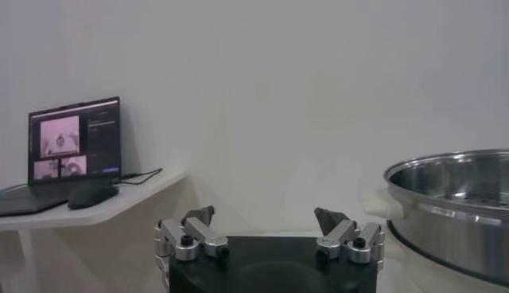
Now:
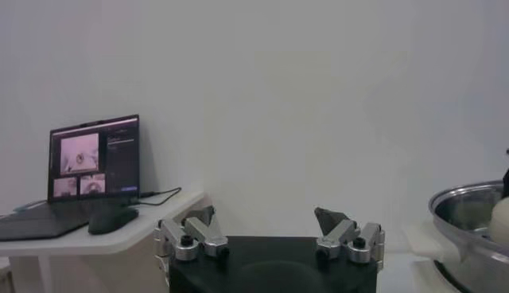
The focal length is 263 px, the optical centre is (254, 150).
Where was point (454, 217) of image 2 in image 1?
[409, 185]
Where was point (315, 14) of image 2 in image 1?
out of view
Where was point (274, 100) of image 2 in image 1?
[253, 82]
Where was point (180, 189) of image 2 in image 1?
[161, 169]
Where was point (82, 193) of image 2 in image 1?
[63, 175]
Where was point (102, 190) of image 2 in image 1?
[84, 172]
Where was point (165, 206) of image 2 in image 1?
[145, 185]
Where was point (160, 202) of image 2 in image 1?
[140, 181]
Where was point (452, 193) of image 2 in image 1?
[407, 164]
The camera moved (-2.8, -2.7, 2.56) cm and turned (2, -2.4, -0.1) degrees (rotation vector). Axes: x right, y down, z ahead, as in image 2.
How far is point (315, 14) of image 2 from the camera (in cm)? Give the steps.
Match in image 1: out of view, so can't triangulate
Depth ≈ 67.8 cm
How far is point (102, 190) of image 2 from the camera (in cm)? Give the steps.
Match in image 1: (84, 172)
Lens distortion: small
Corrected for the turn = (84, 172) rotated by (-2, 2.4, 0.1) degrees = (99, 180)
Disparity in y = 180 − 190 = -10 px
Pixels from centre = 180 − 150 = 30 px
Depth = (focal length × move down − pixels from centre × move ahead) ÷ disparity = (263 × (-2.7) − 30 × 2.56) ÷ (-10) = (-710.1 − 76.8) ÷ (-10) = -786.9 ÷ (-10) = 78.7 cm
